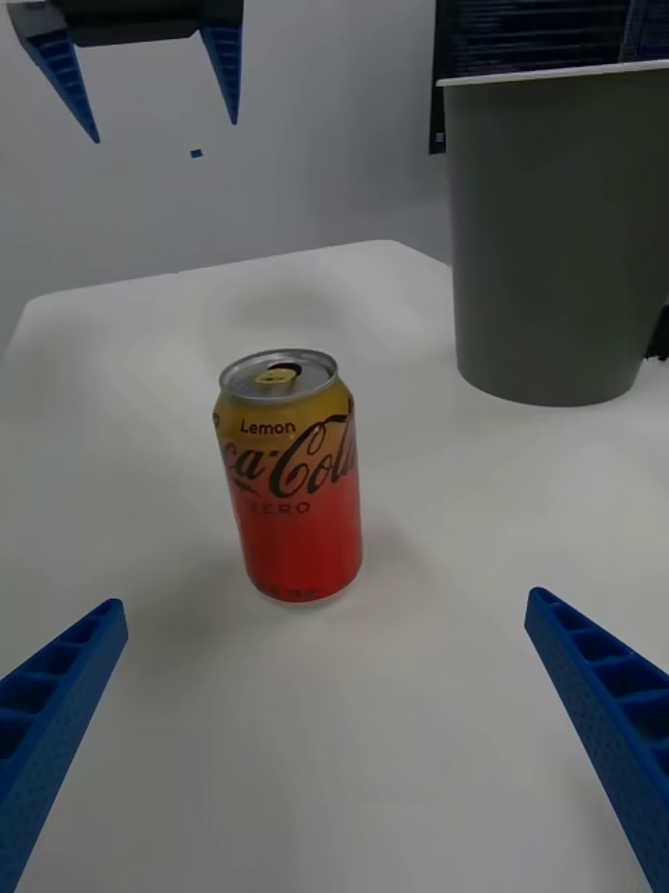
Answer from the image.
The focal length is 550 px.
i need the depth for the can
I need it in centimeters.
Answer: Around 23.3 centimeters.
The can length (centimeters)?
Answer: It's 13.0 centimeters long.
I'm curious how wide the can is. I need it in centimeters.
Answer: About 6.1 centimeters.
